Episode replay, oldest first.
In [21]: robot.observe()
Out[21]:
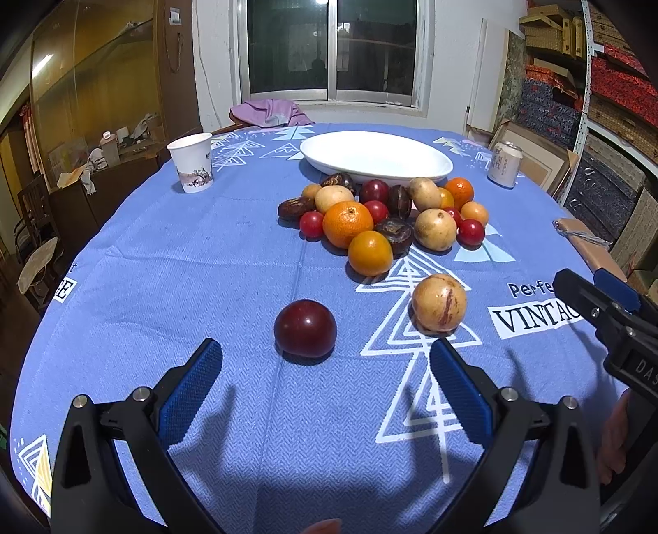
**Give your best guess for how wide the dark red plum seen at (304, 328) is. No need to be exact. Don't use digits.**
four centimetres

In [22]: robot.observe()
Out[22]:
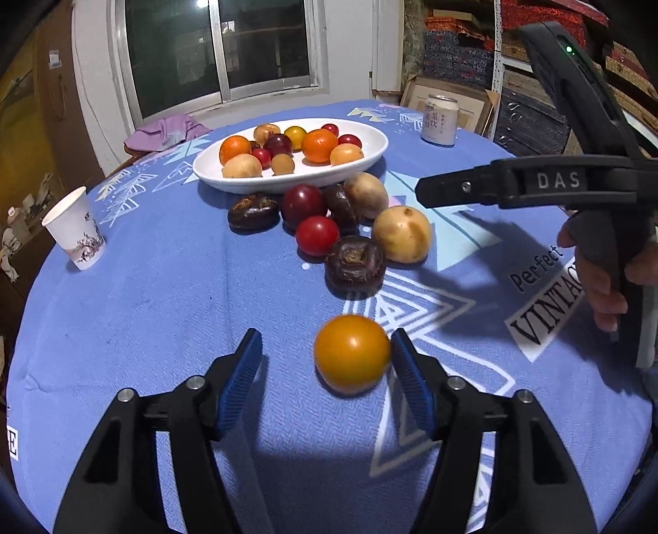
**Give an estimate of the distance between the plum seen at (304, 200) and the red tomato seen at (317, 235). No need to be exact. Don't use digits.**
four centimetres

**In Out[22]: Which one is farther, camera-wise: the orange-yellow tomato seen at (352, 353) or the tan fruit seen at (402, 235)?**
the tan fruit

